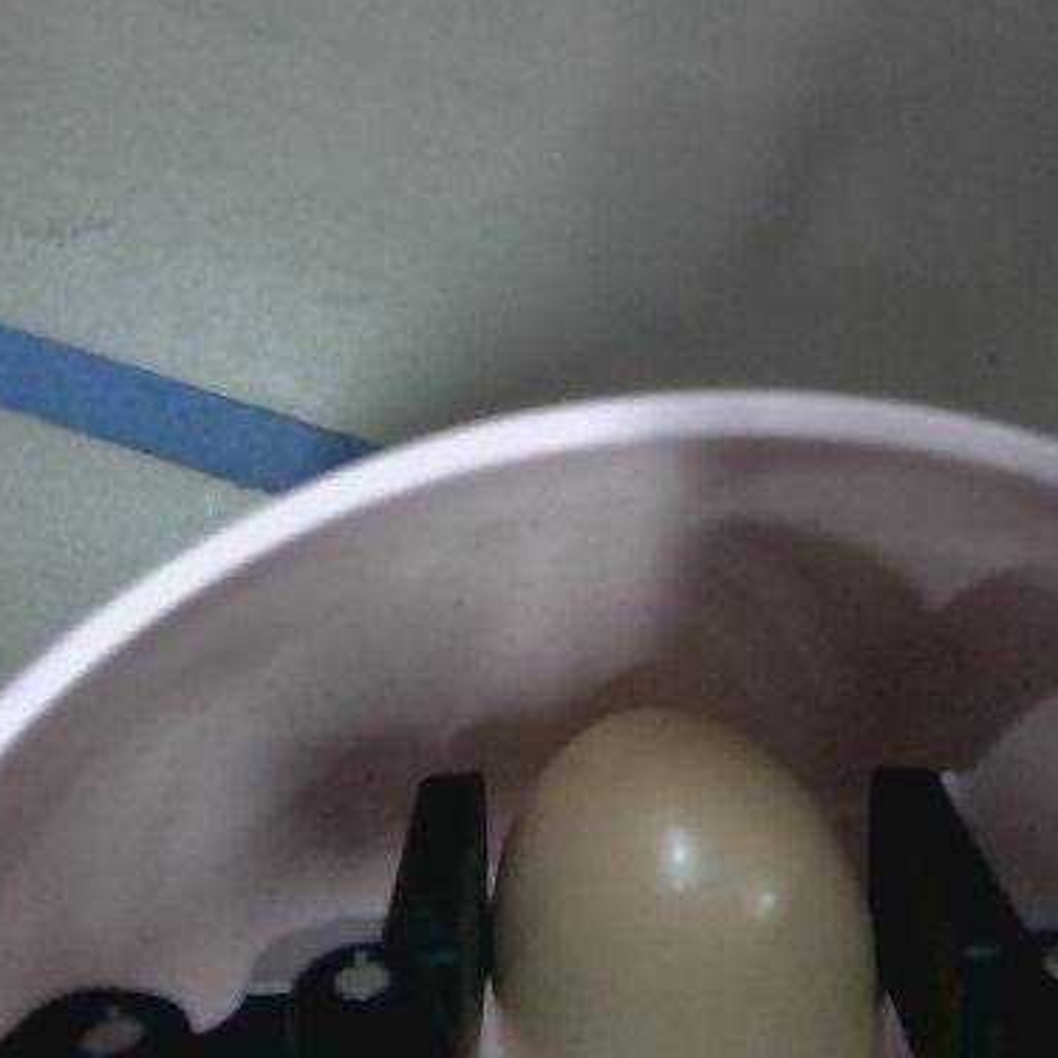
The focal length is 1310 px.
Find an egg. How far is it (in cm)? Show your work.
Pixel: (674, 909)
Opposite edges: (496, 884), (858, 884)
Size in pixels = 858 - 496 = 362 px
Real size ≈ 3.8 cm
Depth = focal length × real size / size in pixels = 1310 × 3.8 / 362 = 13.8 cm
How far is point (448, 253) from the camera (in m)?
0.164
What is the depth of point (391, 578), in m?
0.145
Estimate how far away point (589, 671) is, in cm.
15.7
